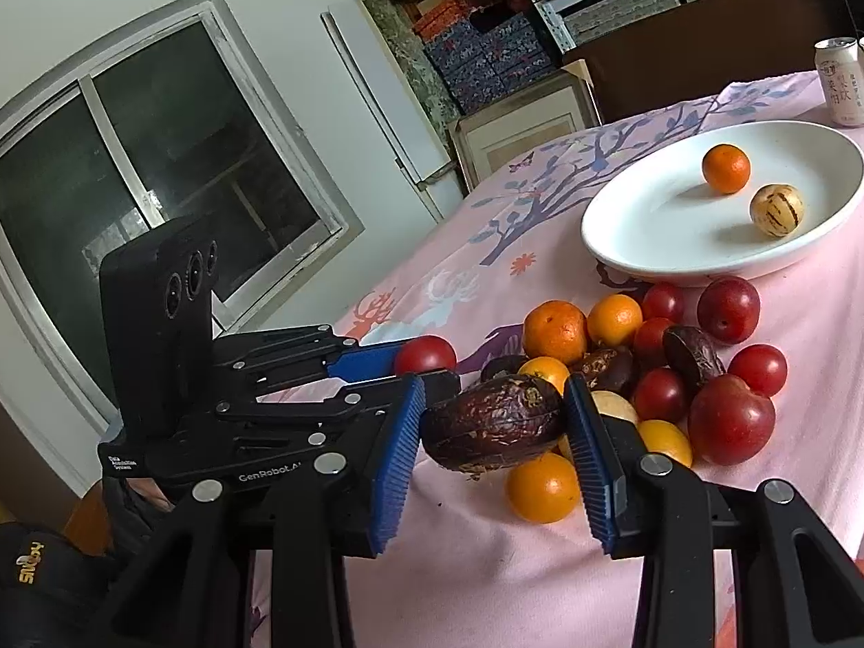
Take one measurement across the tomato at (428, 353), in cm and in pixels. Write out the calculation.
Actual size ≈ 2.8 cm
Opposite edges: (396, 356), (454, 351)
Size in the image = √((454 - 396)² + (356 - 351)²) = 58 px
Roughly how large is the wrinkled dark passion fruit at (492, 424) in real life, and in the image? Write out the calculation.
Actual size ≈ 3.9 cm
Opposite edges: (424, 447), (561, 403)
Size in the image = √((561 - 424)² + (447 - 403)²) = 144 px
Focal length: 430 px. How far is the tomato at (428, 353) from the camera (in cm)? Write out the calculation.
Depth = focal length × actual size / size in the image = 430 × 2.8 / 58 = 20.8 cm
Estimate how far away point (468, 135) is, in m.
1.607
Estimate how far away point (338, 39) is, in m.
1.381
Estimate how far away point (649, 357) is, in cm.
22.9
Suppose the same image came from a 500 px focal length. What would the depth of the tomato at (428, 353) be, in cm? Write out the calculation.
Depth = focal length × actual size / size in the image = 500 × 2.8 / 58 = 24.1 cm
